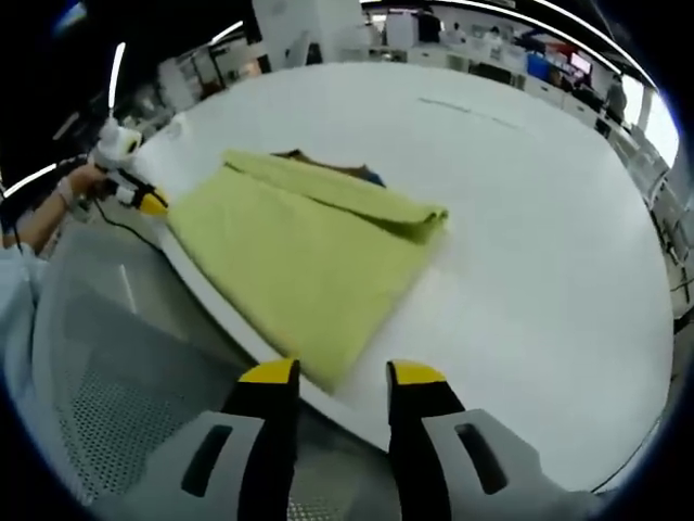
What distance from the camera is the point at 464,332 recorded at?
147 millimetres

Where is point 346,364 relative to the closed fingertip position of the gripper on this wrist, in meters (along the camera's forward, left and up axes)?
(0.014, 0.009, -0.013)

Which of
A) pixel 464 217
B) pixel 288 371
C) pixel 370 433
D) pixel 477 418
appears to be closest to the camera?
pixel 477 418

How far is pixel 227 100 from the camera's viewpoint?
0.84 meters

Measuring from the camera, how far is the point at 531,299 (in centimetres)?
14.7

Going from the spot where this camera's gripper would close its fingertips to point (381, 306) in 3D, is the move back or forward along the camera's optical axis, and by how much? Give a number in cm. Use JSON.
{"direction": "forward", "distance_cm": 3.5}

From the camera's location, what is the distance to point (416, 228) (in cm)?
20.1

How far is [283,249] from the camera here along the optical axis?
0.21 metres

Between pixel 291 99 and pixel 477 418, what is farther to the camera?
pixel 291 99

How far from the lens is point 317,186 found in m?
0.26

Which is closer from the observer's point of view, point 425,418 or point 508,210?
point 425,418

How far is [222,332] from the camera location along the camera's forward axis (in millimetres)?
179

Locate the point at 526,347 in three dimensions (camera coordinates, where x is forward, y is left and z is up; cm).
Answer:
(12.7, -14.3, -6.7)

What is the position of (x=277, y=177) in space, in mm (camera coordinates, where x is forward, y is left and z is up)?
(282, 87, 111)

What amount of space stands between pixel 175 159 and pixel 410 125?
0.61 metres

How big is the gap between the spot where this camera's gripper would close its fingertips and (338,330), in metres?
0.03

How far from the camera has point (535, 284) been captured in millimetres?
153

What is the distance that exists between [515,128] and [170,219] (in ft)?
2.18

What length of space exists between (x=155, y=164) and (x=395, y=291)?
83.4 centimetres

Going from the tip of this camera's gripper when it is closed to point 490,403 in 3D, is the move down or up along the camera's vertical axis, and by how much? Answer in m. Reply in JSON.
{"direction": "down", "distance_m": 0.044}

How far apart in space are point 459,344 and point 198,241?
0.936 feet

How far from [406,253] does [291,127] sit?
0.37 metres

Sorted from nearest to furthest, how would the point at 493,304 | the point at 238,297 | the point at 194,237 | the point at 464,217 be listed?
the point at 493,304
the point at 238,297
the point at 464,217
the point at 194,237

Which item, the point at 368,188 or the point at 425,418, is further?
the point at 368,188

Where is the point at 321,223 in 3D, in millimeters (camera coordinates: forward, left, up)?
(221, 21, 37)

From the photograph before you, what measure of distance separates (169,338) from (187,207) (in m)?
0.20

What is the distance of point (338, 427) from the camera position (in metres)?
0.13
